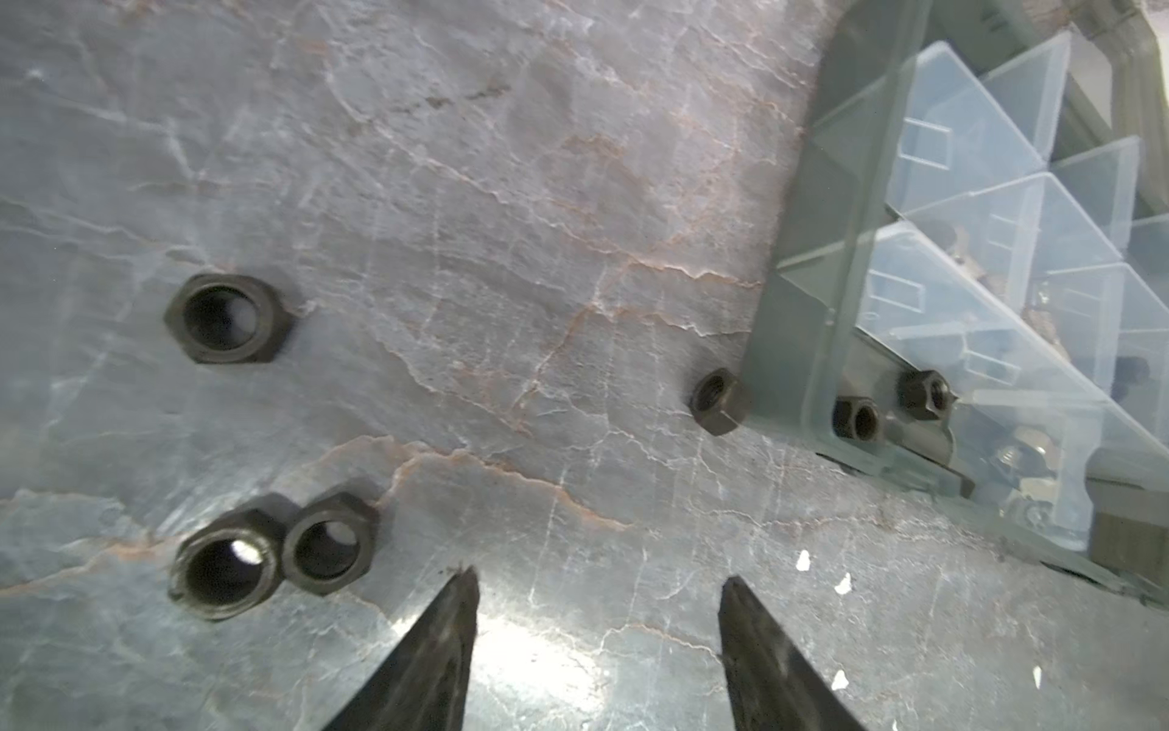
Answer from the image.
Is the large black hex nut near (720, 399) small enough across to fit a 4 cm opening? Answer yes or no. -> yes
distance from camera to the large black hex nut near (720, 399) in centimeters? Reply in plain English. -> That's 14.6 cm.
